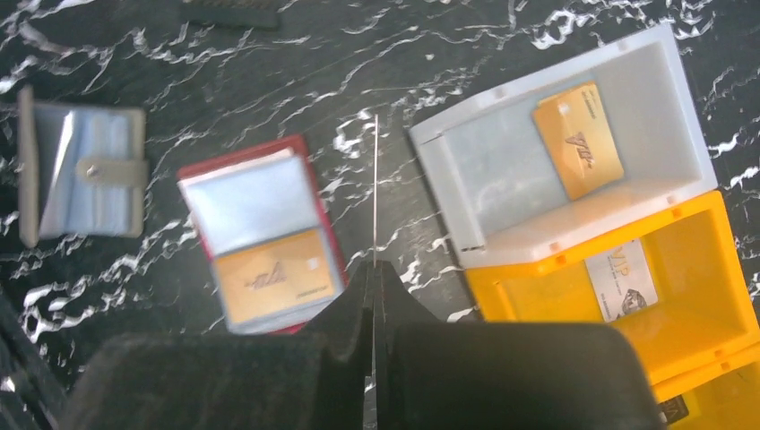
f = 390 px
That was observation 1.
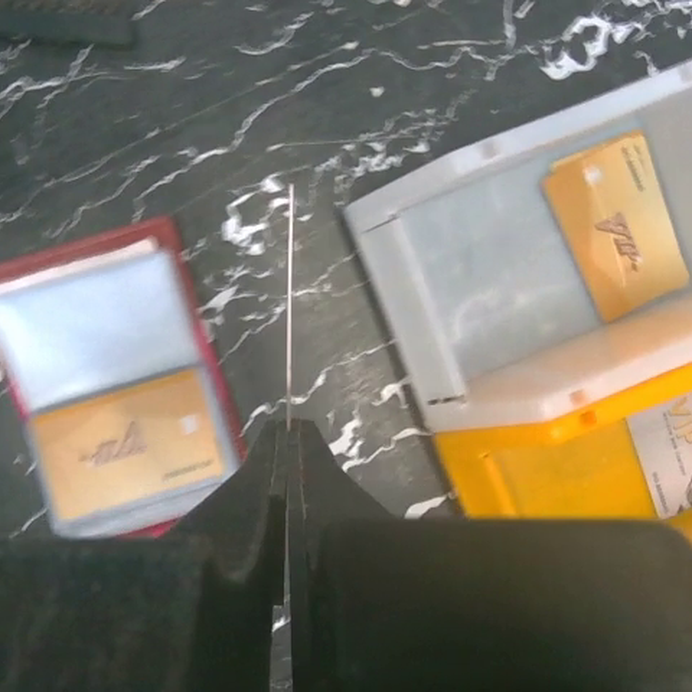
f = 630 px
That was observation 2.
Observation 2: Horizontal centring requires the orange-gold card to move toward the left.
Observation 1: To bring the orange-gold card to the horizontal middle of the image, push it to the left.
